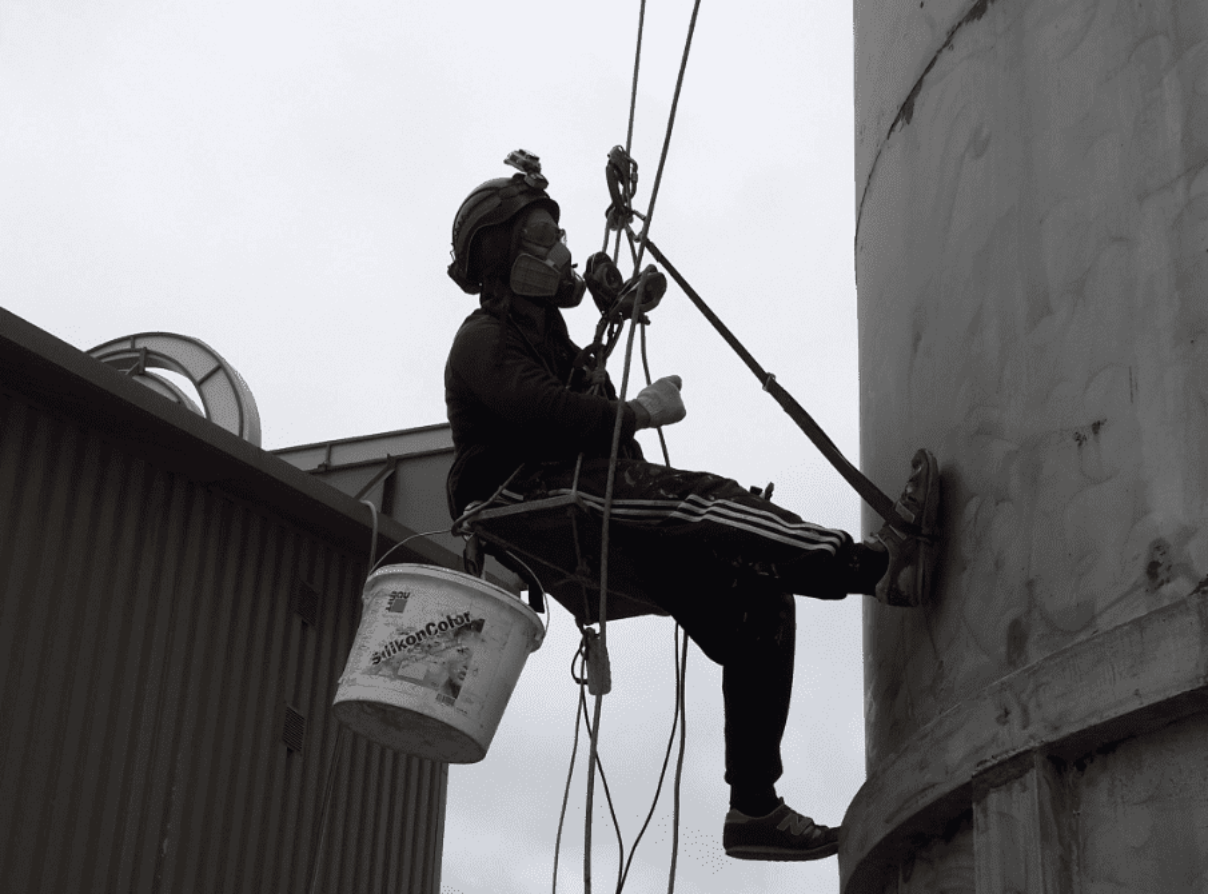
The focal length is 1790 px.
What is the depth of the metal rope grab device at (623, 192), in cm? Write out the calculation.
Opposite edges: (620, 145), (620, 229)
Real span ≈ 30.2 cm
Apparent span = 229 − 145 = 84 px
Depth = focal length × real span / apparent span = 1790 × 30.2 / 84 = 643.5 cm
